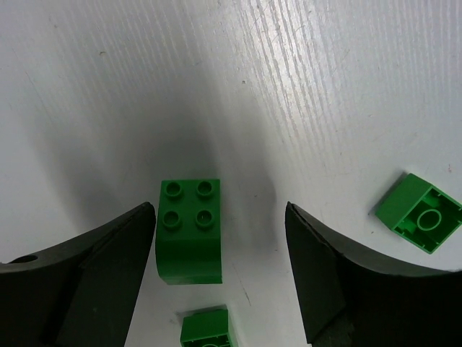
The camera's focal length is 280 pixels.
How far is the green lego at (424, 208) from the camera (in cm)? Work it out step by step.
Actual size ≈ 3.1 cm
Edges: (404, 238), (438, 189)
Apparent size = √((438 - 404)² + (238 - 189)²) = 60 px
Depth = focal length × actual size / apparent size = 280 × 3.1 / 60 = 14.5 cm
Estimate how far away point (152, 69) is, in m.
0.143
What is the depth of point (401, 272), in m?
0.060
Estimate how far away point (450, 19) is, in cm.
13.7
